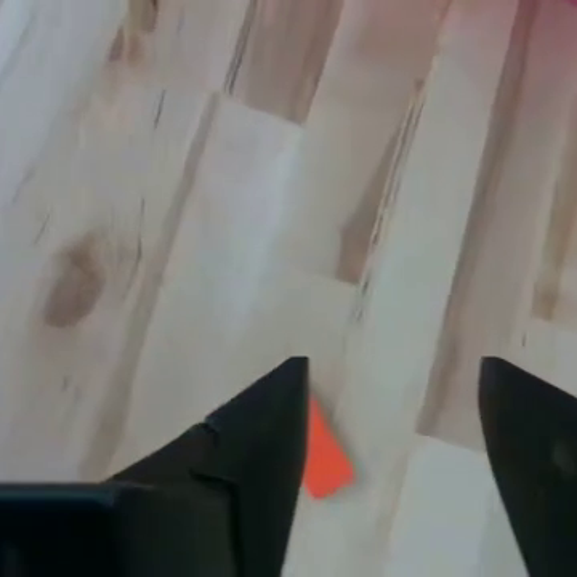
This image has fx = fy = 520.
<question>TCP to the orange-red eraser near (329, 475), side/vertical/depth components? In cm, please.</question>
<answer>Left 2.2 centimeters / down 9.2 centimeters / forward 8.3 centimeters</answer>
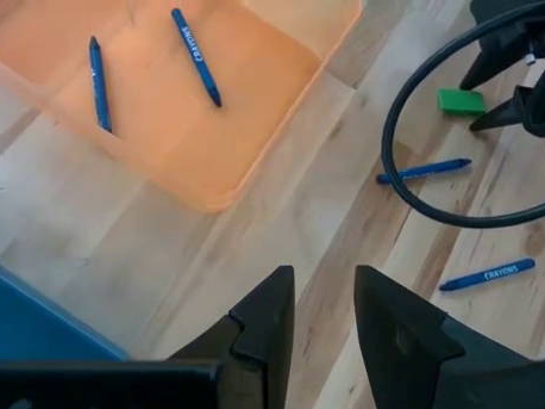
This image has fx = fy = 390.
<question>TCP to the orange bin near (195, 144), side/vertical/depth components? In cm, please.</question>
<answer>Left 8.5 centimeters / up 0.9 centimeters / forward 19.0 centimeters</answer>
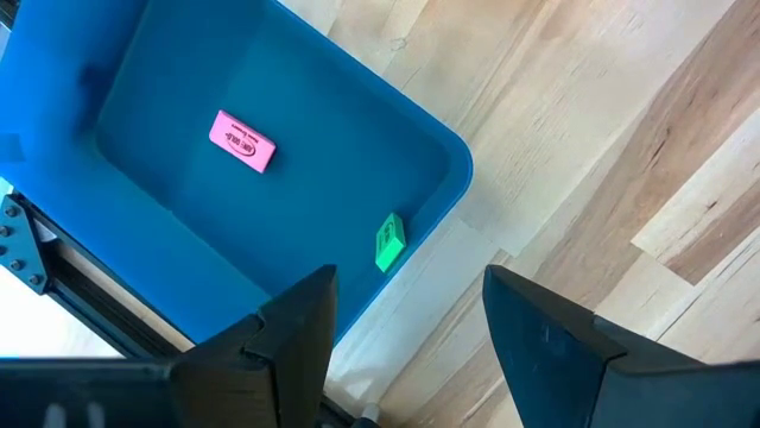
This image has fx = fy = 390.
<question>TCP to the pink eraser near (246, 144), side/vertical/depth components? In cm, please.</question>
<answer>Left 10.2 centimeters / up 1.4 centimeters / forward 16.1 centimeters</answer>
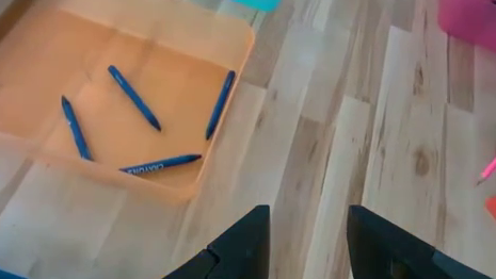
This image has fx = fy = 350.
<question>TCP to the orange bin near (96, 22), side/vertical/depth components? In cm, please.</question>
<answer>Left 22.0 centimeters / up 7.2 centimeters / forward 31.6 centimeters</answer>
